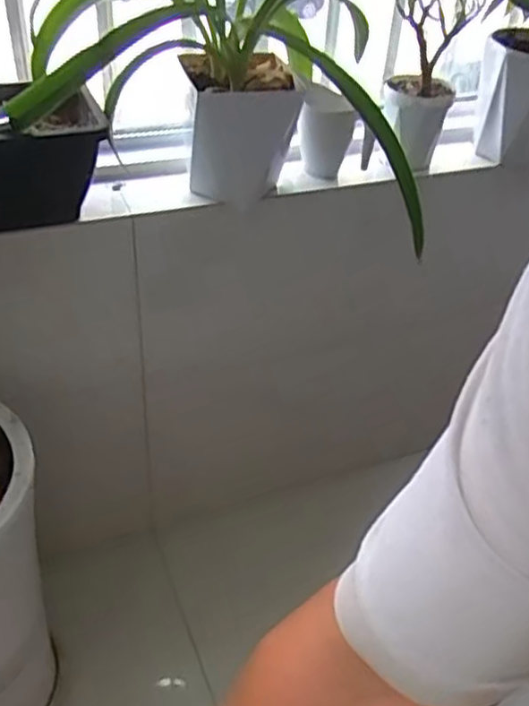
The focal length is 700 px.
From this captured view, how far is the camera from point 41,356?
3.602 ft

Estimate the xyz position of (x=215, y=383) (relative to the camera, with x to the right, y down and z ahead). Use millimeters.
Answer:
(-90, 55, 1284)

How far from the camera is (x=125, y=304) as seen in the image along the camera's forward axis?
3.558 ft

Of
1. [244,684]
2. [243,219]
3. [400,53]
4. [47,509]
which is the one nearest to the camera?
[244,684]

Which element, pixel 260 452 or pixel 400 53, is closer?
pixel 400 53

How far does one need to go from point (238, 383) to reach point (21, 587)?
1.871ft

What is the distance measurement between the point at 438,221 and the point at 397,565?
898 millimetres

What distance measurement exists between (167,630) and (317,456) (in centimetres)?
46.3

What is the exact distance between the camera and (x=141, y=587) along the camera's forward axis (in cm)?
141.7

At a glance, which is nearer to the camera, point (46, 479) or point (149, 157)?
point (149, 157)

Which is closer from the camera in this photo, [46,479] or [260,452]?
[46,479]

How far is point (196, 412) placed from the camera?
51.96 inches

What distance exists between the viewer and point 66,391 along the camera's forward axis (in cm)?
117.2

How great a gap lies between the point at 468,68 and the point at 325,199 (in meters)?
0.409

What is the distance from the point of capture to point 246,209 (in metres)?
1.000

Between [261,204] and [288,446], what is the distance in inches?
23.91

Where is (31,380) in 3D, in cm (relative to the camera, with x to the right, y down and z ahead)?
(-37.3, 4.4, 112.3)

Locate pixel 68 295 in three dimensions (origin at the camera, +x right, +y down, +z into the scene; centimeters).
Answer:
(-28.6, -8.4, 102.4)

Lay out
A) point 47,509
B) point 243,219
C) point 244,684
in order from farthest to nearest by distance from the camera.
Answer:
point 47,509, point 243,219, point 244,684

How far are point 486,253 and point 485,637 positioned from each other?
98.7 cm

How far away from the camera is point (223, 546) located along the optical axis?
1500mm

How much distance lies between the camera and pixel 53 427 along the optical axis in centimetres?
121.3

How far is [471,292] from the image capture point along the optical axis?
1.225 m
